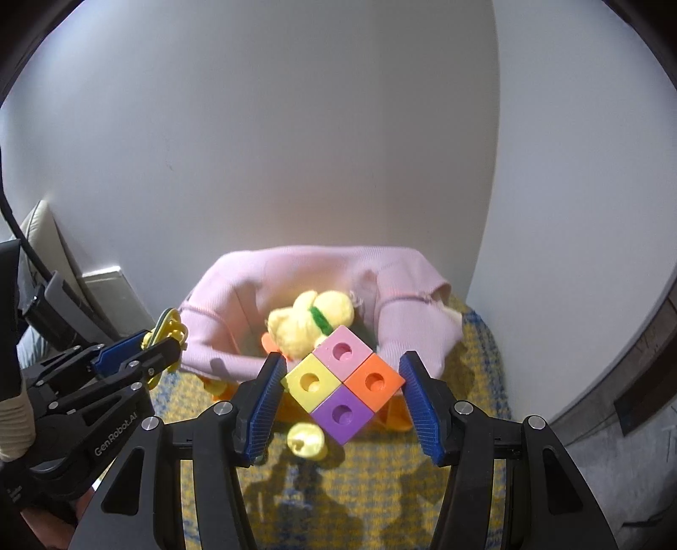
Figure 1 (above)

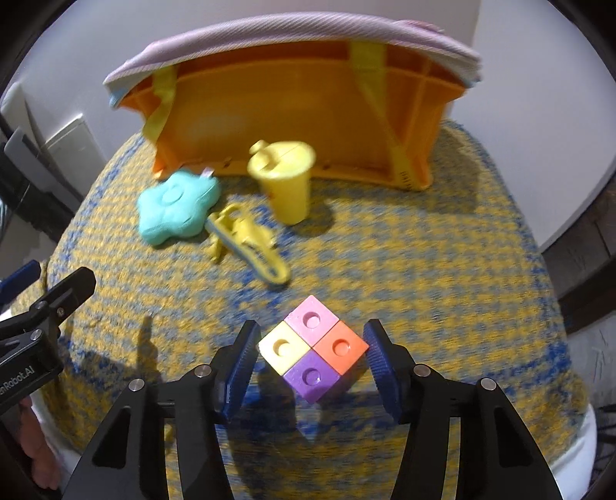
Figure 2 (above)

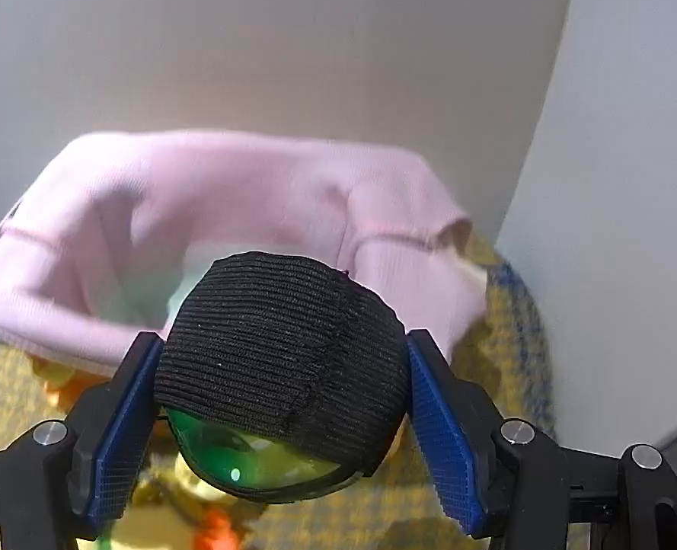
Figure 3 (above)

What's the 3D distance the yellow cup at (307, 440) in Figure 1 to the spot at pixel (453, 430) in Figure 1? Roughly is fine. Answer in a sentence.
The spot at pixel (453, 430) in Figure 1 lies at a distance from the yellow cup at (307, 440) in Figure 1 of about 9 in.
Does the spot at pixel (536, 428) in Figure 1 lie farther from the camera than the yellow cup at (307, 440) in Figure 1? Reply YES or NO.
NO
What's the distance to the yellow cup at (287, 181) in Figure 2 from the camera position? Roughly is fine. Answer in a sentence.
The estimated depth of the yellow cup at (287, 181) in Figure 2 from the camera is 5 in.
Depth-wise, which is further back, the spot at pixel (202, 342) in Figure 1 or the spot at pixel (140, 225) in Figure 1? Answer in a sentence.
Of the spot at pixel (202, 342) in Figure 1 and the spot at pixel (140, 225) in Figure 1, the more remote from the camera is the spot at pixel (140, 225) in Figure 1.
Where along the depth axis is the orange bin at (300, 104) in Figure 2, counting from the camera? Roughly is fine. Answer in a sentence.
From where the picture was taken, the orange bin at (300, 104) in Figure 2 is about 6 in away.
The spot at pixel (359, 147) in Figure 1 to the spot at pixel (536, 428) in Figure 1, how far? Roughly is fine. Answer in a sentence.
The 3D distance between the spot at pixel (359, 147) in Figure 1 and the spot at pixel (536, 428) in Figure 1 comes to 15 in.
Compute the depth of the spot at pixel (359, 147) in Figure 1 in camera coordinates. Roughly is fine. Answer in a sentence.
By my estimate, the spot at pixel (359, 147) in Figure 1 is 14 in from the camera.
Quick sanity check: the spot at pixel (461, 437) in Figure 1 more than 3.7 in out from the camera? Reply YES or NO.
NO
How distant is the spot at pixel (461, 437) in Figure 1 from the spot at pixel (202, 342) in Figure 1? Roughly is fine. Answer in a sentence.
The direct distance between the spot at pixel (202, 342) in Figure 1 and the spot at pixel (461, 437) in Figure 1 works out to 11 in.
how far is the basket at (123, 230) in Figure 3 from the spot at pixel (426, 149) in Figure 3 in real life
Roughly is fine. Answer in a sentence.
From the spot at pixel (426, 149) in Figure 3 to the basket at (123, 230) in Figure 3 it is 12 in.
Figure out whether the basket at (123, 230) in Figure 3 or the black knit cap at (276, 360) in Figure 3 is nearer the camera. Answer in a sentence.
Of the black knit cap at (276, 360) in Figure 3 and the basket at (123, 230) in Figure 3, nearest the camera position is the black knit cap.
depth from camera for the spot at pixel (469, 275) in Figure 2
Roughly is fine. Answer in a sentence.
The camera sees the spot at pixel (469, 275) in Figure 2 at a depth of 6 in.
